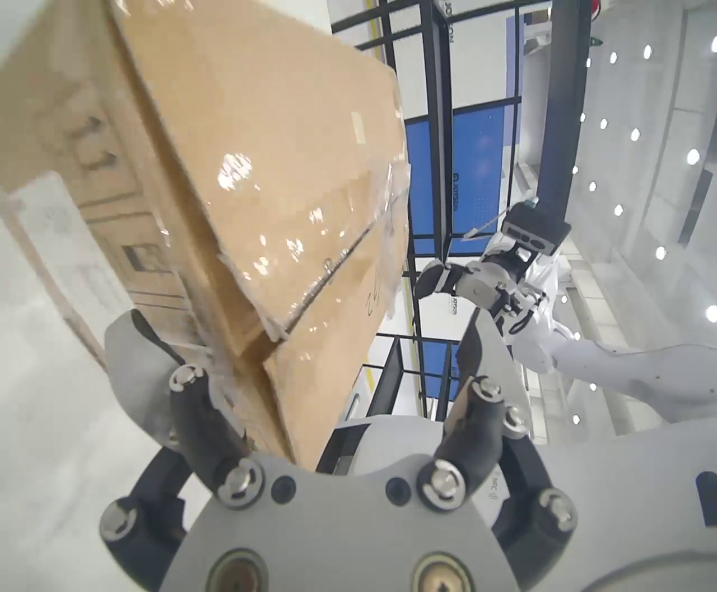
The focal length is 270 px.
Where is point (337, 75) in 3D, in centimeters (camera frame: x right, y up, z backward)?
(-0.3, 13.5, -15.6)

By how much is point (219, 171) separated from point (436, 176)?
34.00 inches

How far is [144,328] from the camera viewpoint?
0.093 metres

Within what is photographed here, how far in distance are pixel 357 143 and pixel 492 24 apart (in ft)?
9.667

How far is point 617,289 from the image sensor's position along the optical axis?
12.395 ft

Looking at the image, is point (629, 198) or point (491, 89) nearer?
point (491, 89)

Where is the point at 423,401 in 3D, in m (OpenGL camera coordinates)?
(1.195, -1.488, -3.934)

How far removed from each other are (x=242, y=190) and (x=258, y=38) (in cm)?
6.5

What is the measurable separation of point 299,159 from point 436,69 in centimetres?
78.4

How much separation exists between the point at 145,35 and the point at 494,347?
0.481ft

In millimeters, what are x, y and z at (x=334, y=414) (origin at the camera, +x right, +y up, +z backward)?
(-6, -77, -182)

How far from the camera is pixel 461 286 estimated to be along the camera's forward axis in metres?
0.375

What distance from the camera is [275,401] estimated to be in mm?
120

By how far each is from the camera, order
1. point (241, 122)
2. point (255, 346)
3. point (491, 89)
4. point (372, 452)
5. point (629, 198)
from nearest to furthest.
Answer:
1. point (241, 122)
2. point (255, 346)
3. point (372, 452)
4. point (491, 89)
5. point (629, 198)

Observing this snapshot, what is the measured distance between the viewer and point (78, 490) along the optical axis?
0.172 m

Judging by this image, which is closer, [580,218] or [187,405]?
[187,405]

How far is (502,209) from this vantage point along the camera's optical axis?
271.1 centimetres

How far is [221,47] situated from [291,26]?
0.056 metres

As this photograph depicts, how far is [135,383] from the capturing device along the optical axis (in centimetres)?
8.0

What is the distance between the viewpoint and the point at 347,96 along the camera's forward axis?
166 millimetres

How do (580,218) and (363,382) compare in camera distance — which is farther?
(580,218)

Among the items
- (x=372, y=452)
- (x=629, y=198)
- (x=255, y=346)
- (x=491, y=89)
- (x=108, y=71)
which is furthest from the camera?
(x=629, y=198)

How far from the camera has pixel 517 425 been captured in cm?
7.8
